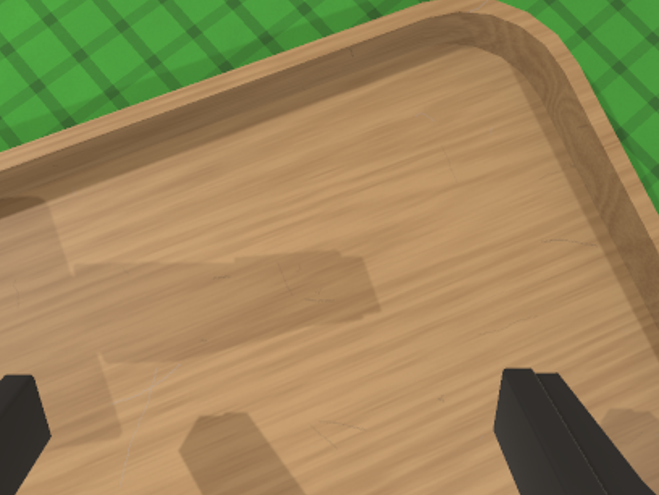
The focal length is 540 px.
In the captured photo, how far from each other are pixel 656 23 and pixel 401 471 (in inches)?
6.27

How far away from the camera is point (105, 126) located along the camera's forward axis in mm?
142

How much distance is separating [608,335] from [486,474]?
0.051 meters

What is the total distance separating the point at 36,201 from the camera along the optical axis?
6.00 inches

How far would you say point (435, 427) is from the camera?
14.3 cm

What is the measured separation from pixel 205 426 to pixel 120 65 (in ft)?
0.359

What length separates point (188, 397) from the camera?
143 millimetres

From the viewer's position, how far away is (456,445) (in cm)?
14.3

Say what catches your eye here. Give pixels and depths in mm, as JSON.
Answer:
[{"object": "tray", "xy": [320, 313], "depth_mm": 149}]

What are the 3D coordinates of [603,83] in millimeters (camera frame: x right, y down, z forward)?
(85, -51, 171)

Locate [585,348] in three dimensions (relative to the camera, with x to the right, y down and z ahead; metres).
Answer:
(0.071, 0.028, 0.149)

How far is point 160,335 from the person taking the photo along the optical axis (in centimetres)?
14.6

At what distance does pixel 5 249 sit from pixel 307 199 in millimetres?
85

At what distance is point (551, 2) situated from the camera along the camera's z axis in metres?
0.176

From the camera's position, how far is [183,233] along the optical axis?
0.499 feet
